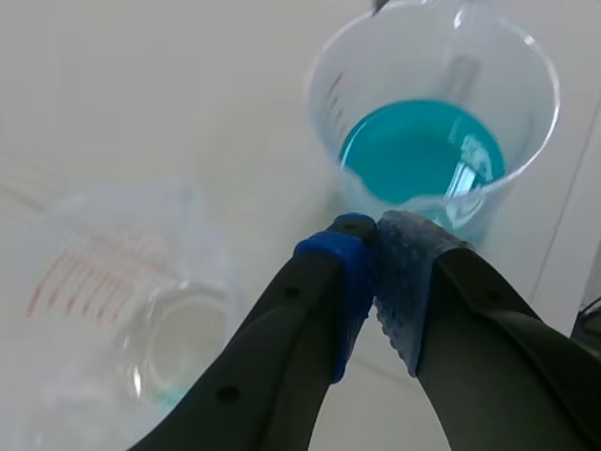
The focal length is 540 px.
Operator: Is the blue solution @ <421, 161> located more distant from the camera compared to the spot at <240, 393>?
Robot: Yes
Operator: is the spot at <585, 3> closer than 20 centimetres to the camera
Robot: No
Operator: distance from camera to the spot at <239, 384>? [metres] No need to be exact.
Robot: ~0.07 metres
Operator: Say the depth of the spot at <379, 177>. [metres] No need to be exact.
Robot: ~0.26 metres
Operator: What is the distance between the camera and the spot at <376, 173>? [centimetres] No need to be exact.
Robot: ~26 centimetres
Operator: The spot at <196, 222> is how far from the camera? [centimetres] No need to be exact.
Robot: ~28 centimetres
